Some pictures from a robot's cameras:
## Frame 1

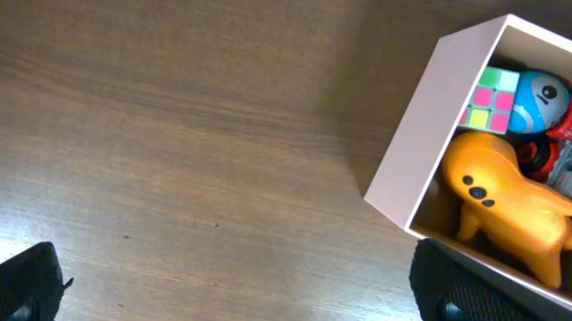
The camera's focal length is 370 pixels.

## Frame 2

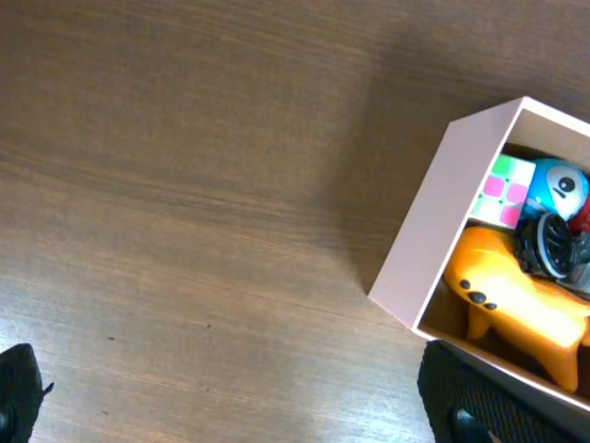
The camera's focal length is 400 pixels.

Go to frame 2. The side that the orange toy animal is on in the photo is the right.
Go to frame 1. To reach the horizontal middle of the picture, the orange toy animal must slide left.
